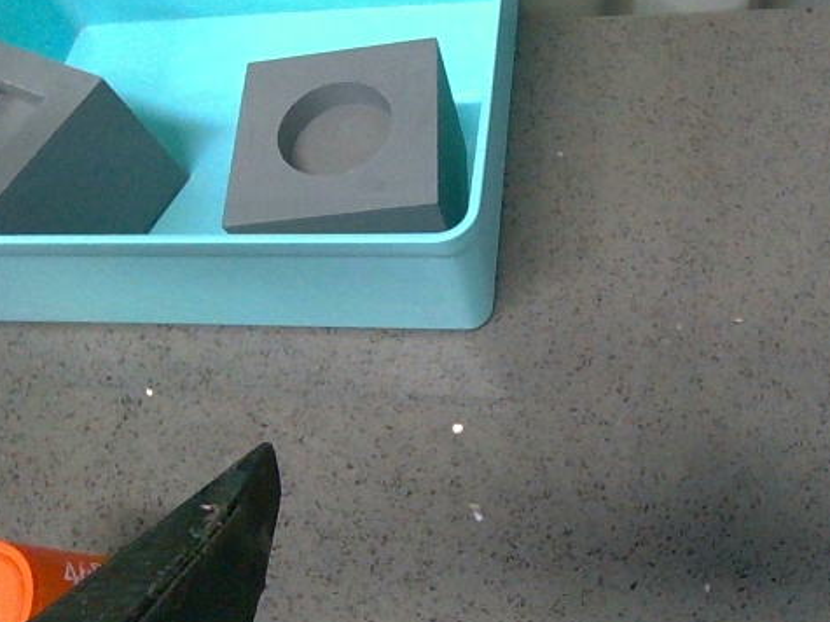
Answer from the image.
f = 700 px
**Starting from the middle of the photo, should the arm slide left or right to touch the square-recess cube at (x=41, y=151)?
A) right B) left**
B

**Which side of centre would the square-recess cube at (x=41, y=151) appear on in a copy of this photo wrongly mirrored left-to-right twice, right or left?
A) right B) left**
B

